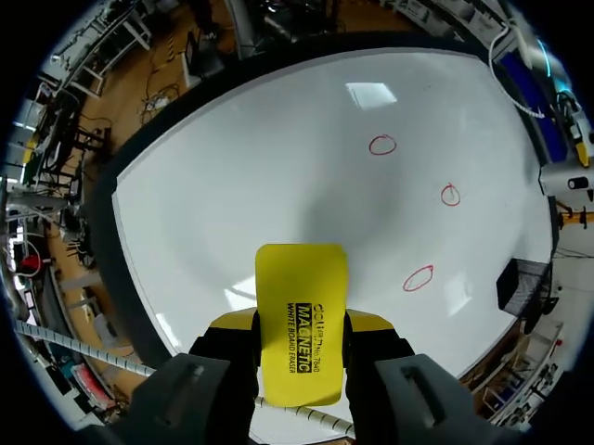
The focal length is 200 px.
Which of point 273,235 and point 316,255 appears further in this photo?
point 273,235

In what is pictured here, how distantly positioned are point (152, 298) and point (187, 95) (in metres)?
0.300

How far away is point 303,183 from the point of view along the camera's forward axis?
19.8cm

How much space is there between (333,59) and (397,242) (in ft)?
0.846

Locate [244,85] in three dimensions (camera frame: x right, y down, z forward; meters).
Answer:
(-0.076, -0.186, 0.201)

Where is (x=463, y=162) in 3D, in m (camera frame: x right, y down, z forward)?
(0.224, -0.089, 0.191)

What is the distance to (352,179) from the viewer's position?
197 millimetres

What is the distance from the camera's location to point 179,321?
20.2 centimetres

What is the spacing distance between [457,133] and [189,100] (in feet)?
1.277

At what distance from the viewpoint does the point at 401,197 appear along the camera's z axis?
7.67 inches

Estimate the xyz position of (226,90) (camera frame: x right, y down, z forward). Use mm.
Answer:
(-101, -184, 202)

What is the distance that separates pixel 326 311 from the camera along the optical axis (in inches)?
3.49

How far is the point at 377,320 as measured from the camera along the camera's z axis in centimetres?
8.5

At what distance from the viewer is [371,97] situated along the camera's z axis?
0.640 ft

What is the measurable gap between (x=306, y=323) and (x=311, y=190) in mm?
139

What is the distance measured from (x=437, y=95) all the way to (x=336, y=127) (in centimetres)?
19.0

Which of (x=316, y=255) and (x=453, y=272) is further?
(x=453, y=272)

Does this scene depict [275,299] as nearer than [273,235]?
Yes

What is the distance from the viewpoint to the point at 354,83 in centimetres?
19.6

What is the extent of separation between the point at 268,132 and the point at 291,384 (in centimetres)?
22.9

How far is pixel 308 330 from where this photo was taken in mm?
87
